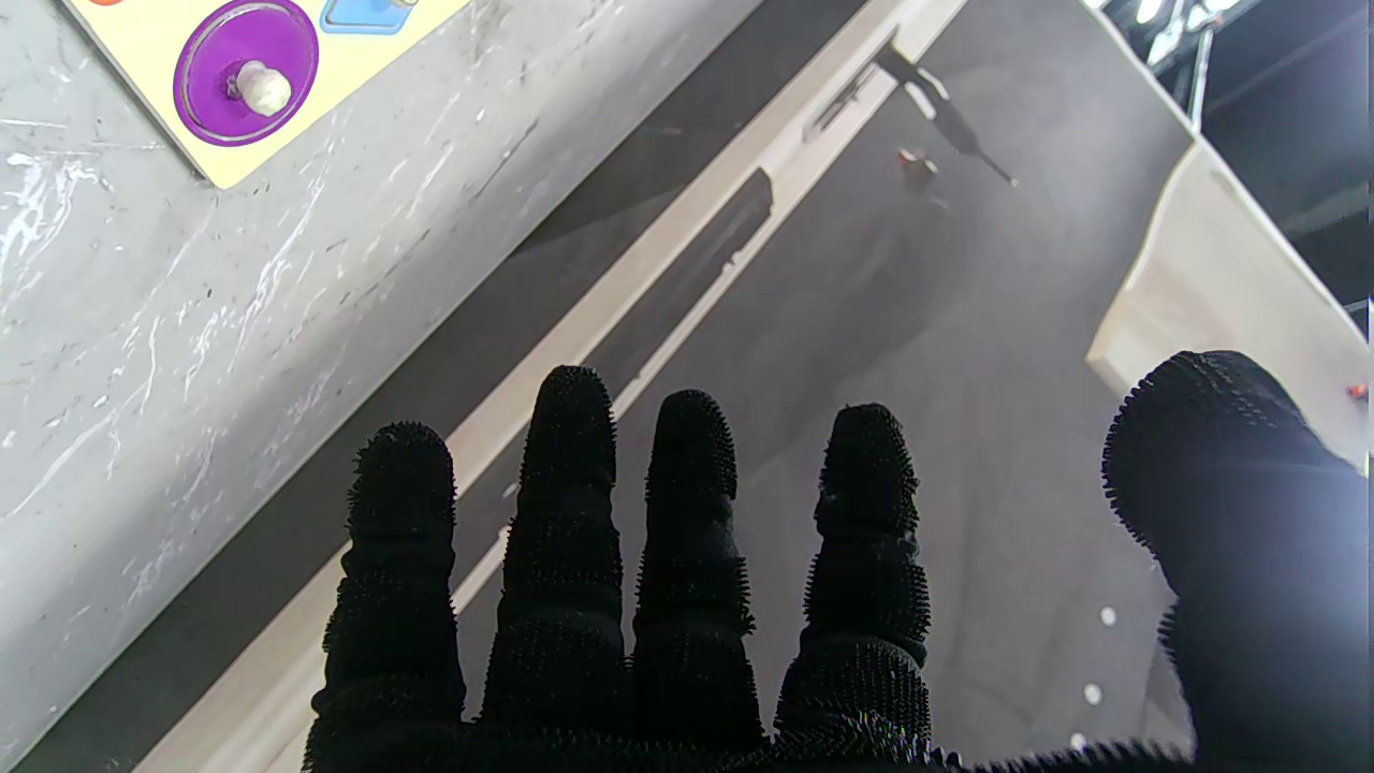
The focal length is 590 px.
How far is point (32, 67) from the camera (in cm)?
13.0
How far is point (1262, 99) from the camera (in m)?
3.152
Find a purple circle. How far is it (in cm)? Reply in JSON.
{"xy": [245, 69], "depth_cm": 17.2}
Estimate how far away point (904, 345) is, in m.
0.676
